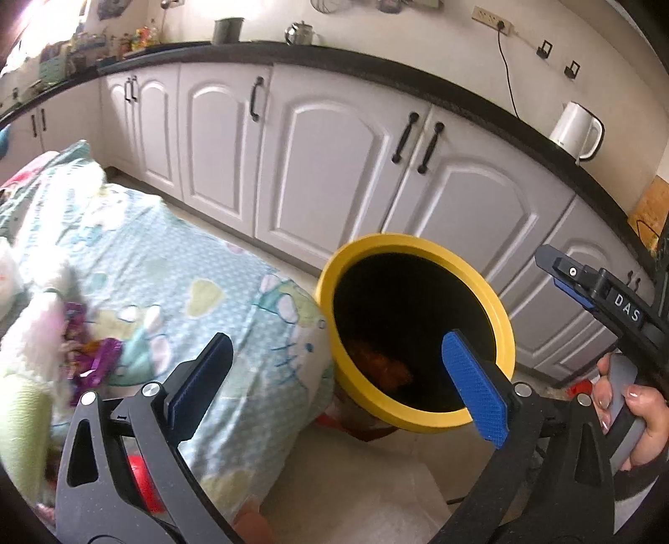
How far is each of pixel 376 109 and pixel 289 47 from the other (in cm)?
26.3

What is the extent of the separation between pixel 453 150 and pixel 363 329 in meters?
0.418

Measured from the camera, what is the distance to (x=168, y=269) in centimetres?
18.7

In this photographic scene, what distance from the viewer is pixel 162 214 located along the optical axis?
0.223 meters

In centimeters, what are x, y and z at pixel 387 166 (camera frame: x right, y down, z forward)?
(12.5, -23.3, 56.2)

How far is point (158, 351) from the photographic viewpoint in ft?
0.454

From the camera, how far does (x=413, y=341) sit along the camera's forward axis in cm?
45.3

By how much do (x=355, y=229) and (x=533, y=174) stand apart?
49.3 cm

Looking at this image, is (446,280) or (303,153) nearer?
(446,280)

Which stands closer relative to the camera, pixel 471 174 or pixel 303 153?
pixel 471 174

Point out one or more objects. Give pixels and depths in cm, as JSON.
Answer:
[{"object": "pale patterned cloth", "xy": [167, 268], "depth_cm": 18.7}]

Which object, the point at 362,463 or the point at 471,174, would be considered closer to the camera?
the point at 362,463

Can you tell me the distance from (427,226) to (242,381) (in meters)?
0.582

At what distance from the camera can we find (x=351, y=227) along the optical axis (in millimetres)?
710

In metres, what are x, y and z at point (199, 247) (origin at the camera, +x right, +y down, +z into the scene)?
(-0.122, -0.018, 0.212)

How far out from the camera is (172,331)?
0.152 m

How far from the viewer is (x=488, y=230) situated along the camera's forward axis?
1.792 feet

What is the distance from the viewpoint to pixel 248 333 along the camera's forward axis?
0.167 metres
